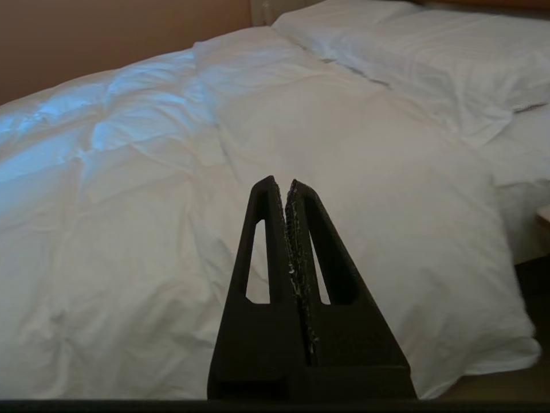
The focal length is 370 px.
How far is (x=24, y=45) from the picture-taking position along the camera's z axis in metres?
2.291

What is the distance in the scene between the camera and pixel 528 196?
0.700 m

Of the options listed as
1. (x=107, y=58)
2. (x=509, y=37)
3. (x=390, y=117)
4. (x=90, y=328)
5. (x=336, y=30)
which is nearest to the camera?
(x=90, y=328)

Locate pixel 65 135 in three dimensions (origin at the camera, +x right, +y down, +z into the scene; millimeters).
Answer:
(-684, -231, 1173)

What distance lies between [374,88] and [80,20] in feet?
7.456

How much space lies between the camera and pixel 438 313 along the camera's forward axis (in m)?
0.611

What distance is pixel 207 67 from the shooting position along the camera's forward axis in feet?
4.713

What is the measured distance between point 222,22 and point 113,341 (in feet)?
8.334

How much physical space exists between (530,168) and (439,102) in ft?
0.810

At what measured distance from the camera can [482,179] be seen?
62.5cm

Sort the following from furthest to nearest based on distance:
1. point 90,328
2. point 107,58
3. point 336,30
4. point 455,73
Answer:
1. point 107,58
2. point 336,30
3. point 455,73
4. point 90,328

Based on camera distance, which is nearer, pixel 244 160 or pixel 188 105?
pixel 244 160

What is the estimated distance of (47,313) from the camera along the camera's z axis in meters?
0.606

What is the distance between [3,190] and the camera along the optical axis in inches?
36.67

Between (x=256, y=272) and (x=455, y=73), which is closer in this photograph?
(x=256, y=272)

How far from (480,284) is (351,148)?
1.008 ft

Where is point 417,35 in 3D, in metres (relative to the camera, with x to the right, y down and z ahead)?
(0.409, -0.491, 1.082)

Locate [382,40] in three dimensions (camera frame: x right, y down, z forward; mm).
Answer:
(327, -507, 1144)

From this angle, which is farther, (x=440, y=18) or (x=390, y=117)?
(x=440, y=18)

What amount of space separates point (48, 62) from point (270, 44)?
5.742 ft

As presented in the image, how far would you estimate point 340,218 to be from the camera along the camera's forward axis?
2.006 feet

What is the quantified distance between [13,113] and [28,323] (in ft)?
4.441

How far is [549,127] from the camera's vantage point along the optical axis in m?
0.756
